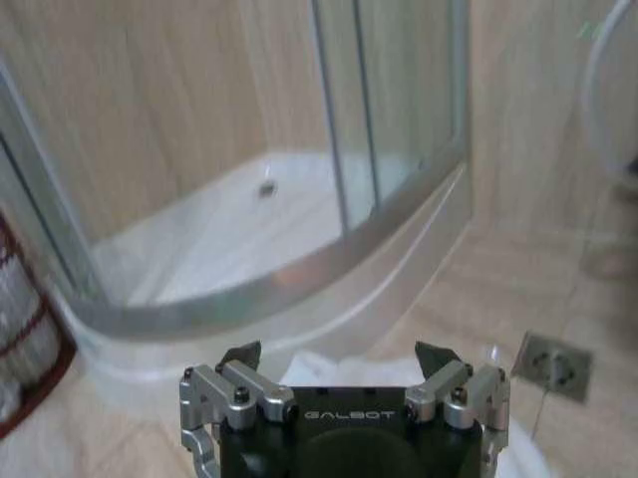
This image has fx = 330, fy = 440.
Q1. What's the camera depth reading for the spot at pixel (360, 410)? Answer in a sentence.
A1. That's 13.3 centimeters.

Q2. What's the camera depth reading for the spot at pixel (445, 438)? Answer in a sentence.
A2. I'd estimate 12.0 centimeters.

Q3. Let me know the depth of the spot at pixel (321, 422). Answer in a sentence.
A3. The depth is 12.7 centimeters.

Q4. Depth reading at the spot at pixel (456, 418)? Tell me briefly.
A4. Somewhere near 12.6 centimeters.

